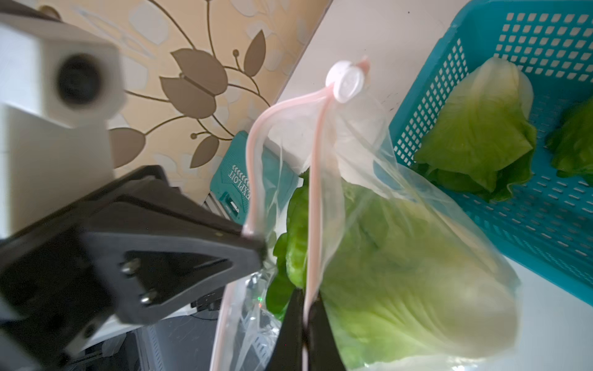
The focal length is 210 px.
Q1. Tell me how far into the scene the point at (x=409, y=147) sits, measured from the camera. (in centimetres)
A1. About 32.4cm

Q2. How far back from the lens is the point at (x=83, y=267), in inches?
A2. About 4.3in

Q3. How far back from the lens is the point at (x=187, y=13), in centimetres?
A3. About 44.3cm

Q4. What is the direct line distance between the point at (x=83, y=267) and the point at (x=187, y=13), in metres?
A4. About 0.519m

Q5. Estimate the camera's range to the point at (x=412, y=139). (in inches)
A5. About 12.6in

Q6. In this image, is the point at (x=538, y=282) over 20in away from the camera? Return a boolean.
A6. False

